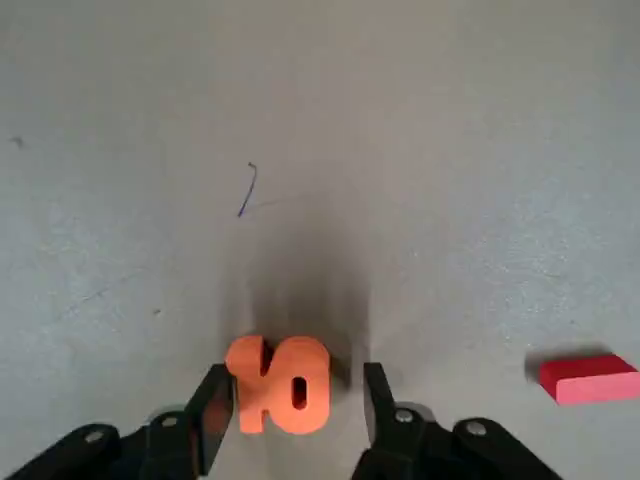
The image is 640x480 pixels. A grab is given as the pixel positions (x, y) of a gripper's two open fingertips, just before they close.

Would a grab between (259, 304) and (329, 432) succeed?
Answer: Yes

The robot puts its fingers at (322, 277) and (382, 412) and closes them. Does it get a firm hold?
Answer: No

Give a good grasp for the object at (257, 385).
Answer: [[218, 383], [358, 371]]

